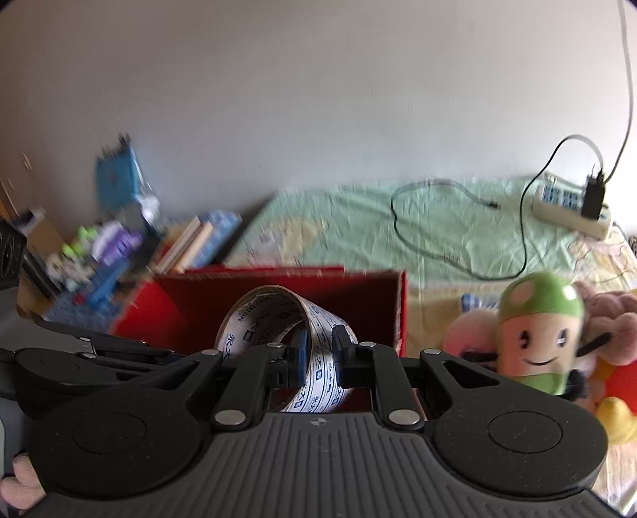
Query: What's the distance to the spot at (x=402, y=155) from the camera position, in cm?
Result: 59.5
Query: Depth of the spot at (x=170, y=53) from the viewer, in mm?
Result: 548
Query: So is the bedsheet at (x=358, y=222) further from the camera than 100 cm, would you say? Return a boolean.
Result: False
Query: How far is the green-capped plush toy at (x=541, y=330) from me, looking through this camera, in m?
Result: 0.167
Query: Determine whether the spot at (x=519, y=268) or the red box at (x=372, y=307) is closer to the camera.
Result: red box at (x=372, y=307)
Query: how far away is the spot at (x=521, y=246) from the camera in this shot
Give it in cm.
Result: 40.0
